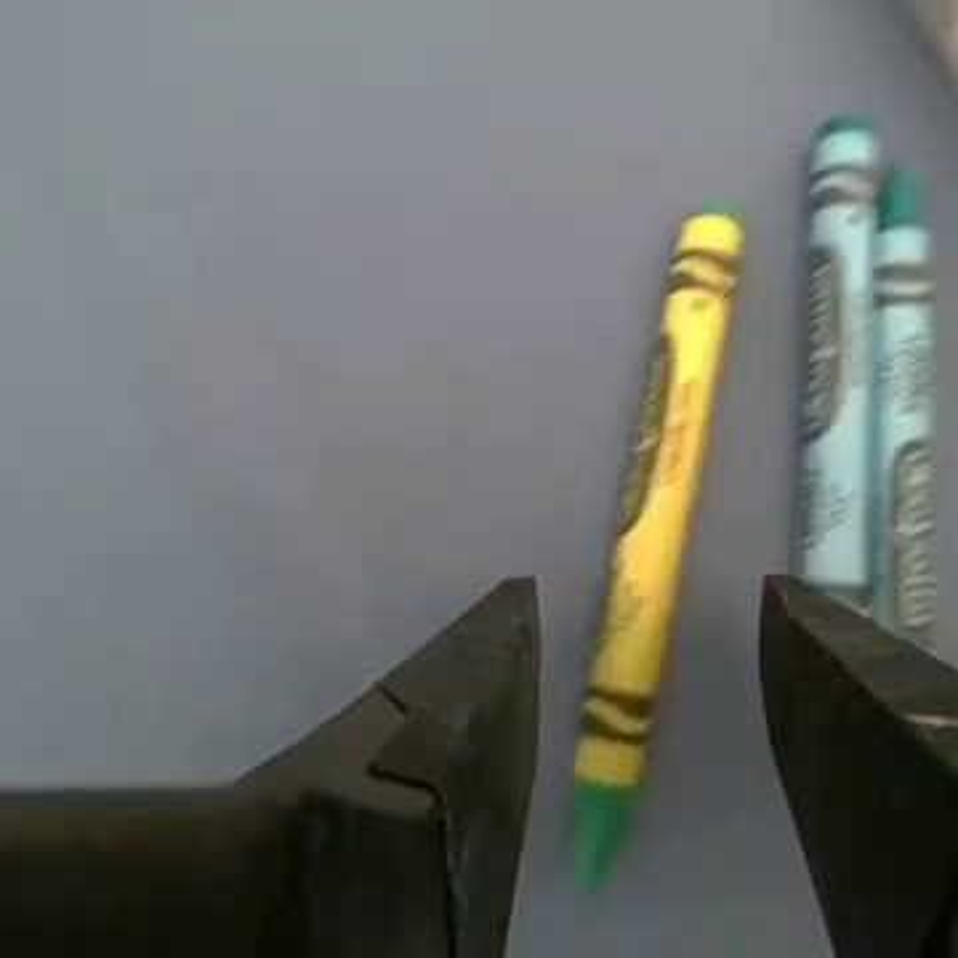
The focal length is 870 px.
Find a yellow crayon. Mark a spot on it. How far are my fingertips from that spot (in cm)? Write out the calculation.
Where the fingertips would meet: at (657, 622), depth ≈ 10.9 cm
Yellow crayon: at (661, 453), depth ≈ 11.5 cm
Forward = object depth - fingertip depth = 11.5 - 10.9 = 0.6 cm
Right of the fingertips ≈ 0.1 cm
Down from the fingertips ≈ -2.1 cm
Distance = sqrt(forward^2 + right^2 + down^2) = sqrt(0.6^2 + 0.1^2 + (-2.1)^2) = 2.2 cm
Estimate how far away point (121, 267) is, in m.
0.12
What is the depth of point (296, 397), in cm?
11.7
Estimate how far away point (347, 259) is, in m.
0.12
